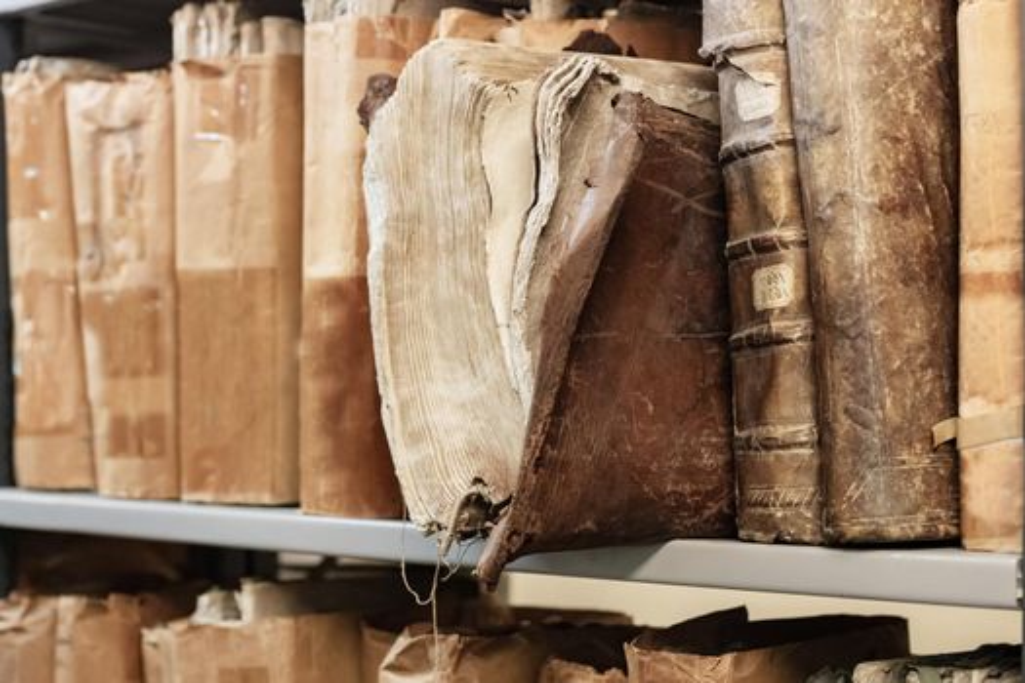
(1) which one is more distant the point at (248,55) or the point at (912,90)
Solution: point at (248,55)
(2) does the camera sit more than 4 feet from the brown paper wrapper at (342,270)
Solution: yes
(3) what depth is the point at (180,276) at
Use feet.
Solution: 6.5
